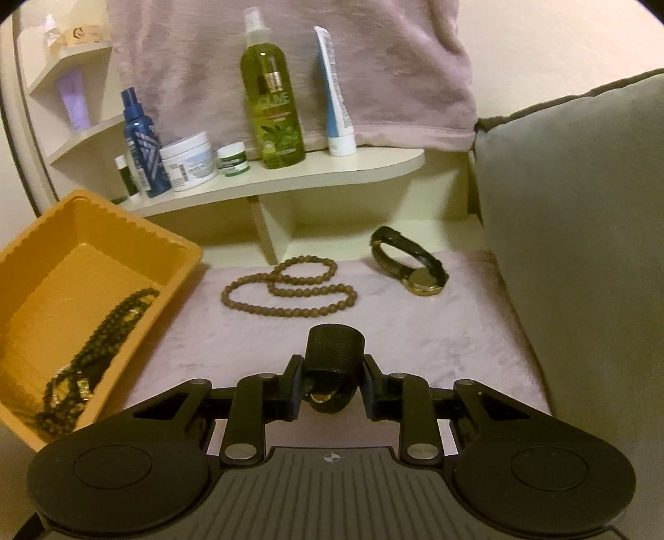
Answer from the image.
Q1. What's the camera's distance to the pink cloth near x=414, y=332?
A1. 23.4 centimetres

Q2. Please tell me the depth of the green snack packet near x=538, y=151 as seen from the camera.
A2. No green snack packet in view, so I can't say.

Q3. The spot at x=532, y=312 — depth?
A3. 18.8 centimetres

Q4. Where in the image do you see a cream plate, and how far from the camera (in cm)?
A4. I don't see the cream plate anywhere in the frame.

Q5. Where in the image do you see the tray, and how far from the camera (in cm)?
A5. x=66, y=294, 26.5 centimetres

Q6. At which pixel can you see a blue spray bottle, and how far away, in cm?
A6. x=143, y=141, 30.3 centimetres

